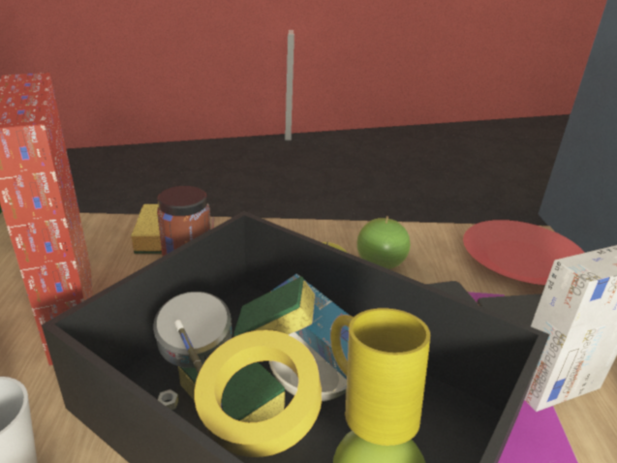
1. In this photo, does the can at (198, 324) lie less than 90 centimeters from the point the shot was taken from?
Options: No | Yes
Yes
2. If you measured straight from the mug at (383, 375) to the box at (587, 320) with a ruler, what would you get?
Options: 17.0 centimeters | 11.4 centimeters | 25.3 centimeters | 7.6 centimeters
25.3 centimeters
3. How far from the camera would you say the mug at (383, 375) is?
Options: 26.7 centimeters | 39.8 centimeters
39.8 centimeters
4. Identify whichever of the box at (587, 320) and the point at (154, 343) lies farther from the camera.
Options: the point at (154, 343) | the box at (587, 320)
the point at (154, 343)
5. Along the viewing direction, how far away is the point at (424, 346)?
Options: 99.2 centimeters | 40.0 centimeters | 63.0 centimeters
40.0 centimeters
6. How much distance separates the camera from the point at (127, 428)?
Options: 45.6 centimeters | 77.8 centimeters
45.6 centimeters
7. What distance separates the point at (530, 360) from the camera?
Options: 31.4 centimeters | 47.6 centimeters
47.6 centimeters
